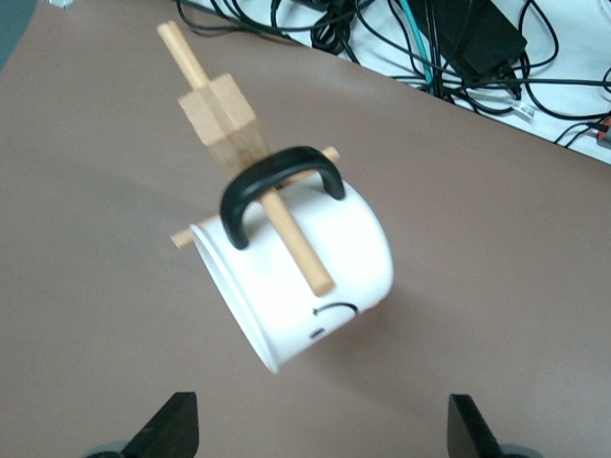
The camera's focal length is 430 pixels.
**For alignment with the cup at (363,252), what lateral step should the arm take?**
0.7 in right, more or less.

**Moving forward 1 in along where it's aimed, does the hand stay short of the cup at (363,252)? True or false?**
True

